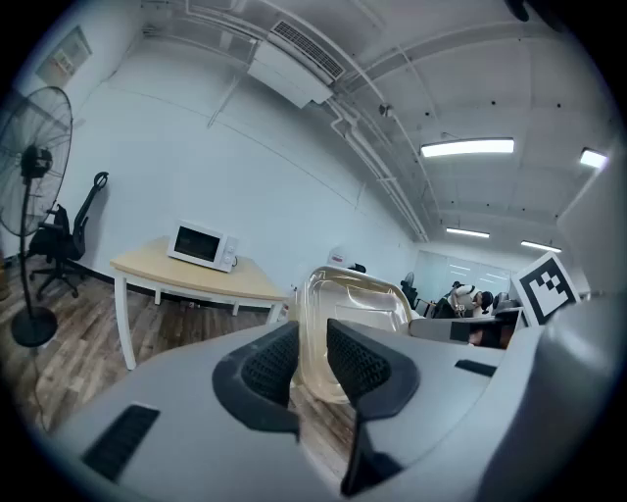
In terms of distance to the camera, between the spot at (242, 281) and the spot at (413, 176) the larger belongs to the spot at (413, 176).
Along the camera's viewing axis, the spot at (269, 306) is 2.2 metres out.
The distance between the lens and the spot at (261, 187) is 1.8 metres.
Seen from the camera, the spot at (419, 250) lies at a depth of 5.2 metres.
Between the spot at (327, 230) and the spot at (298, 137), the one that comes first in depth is the spot at (298, 137).
